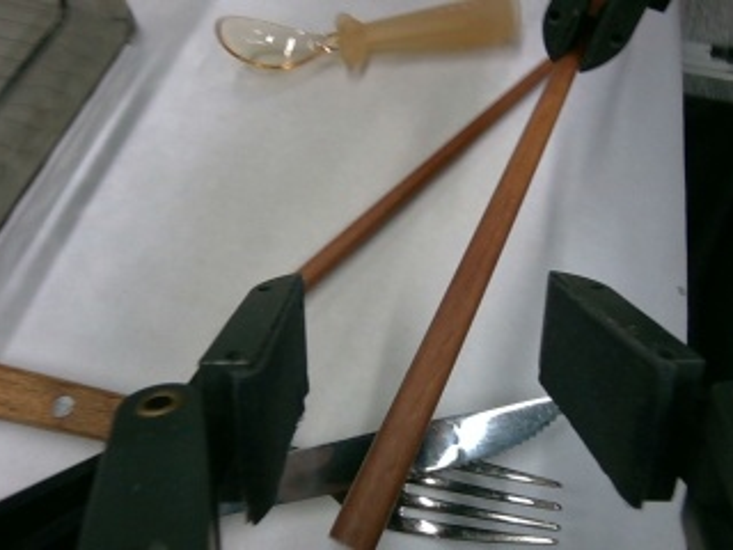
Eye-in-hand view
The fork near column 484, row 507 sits 14.2cm from the camera.
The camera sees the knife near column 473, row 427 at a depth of 14.5cm.
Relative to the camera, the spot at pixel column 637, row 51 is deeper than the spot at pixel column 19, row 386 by 7.1cm.
